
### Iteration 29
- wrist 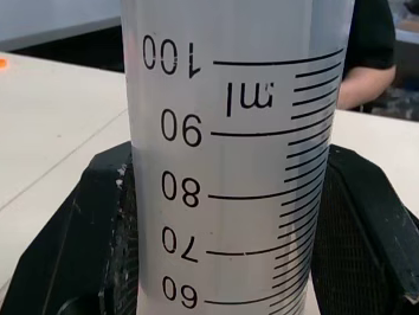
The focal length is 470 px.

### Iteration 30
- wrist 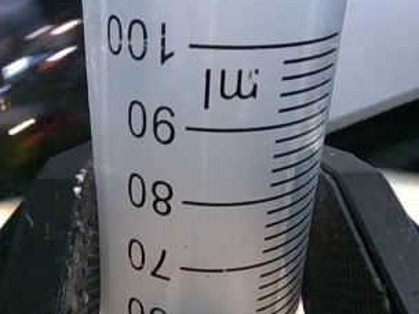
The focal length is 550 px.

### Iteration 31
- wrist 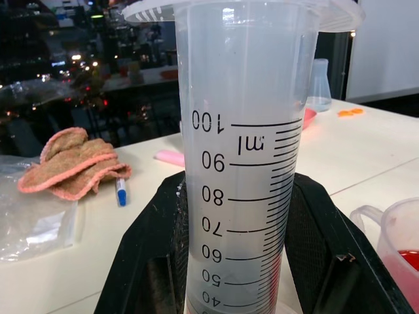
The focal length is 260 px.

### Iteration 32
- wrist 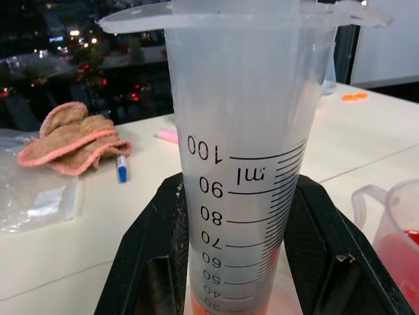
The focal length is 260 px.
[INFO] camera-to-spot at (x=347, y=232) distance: 62mm
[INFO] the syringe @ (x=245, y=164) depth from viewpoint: 61mm
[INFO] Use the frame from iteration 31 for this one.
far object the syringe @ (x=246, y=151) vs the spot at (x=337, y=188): The spot at (x=337, y=188)
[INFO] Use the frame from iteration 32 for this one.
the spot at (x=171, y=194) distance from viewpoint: 74mm
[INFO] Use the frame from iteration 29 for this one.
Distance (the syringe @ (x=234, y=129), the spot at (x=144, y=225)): 26mm
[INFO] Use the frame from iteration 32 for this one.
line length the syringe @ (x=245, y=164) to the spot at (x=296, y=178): 20mm
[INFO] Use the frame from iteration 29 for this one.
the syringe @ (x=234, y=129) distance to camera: 66mm
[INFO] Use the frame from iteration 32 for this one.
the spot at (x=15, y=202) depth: 350mm
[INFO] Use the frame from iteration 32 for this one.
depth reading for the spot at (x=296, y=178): 73mm
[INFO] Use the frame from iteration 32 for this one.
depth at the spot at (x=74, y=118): 473mm
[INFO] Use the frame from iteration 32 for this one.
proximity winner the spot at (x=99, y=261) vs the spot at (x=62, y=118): The spot at (x=99, y=261)
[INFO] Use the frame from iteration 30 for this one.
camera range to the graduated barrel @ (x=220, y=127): 66mm
